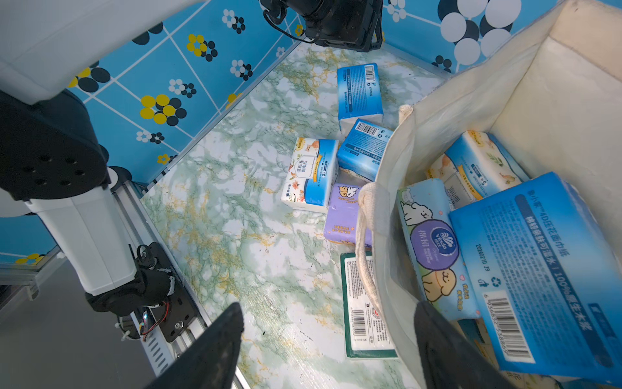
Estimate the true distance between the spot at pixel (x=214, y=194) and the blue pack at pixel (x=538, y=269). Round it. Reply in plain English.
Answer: In the real scene, the spot at pixel (x=214, y=194) and the blue pack at pixel (x=538, y=269) are separated by 55 centimetres, point to point.
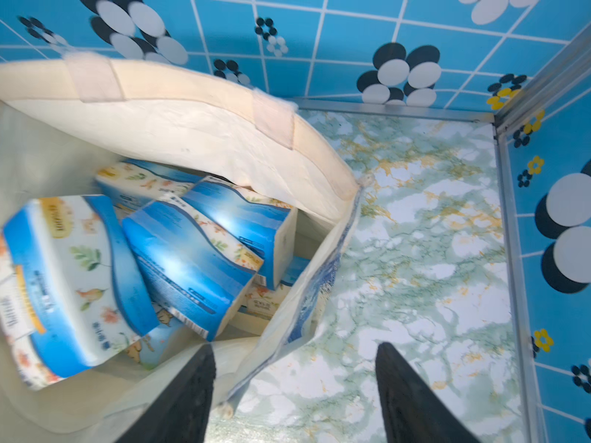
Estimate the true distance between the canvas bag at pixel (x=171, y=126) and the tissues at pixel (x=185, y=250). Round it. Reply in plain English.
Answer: In the real scene, the canvas bag at pixel (x=171, y=126) and the tissues at pixel (x=185, y=250) are separated by 11 centimetres, point to point.
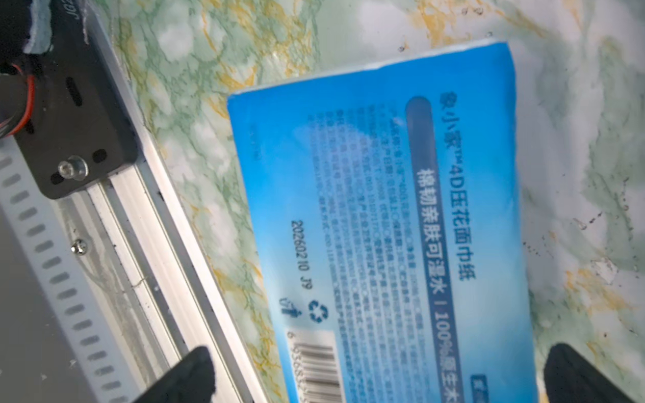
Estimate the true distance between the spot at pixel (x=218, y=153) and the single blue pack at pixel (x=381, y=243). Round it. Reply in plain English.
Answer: In the real scene, the spot at pixel (x=218, y=153) and the single blue pack at pixel (x=381, y=243) are separated by 11 centimetres, point to point.
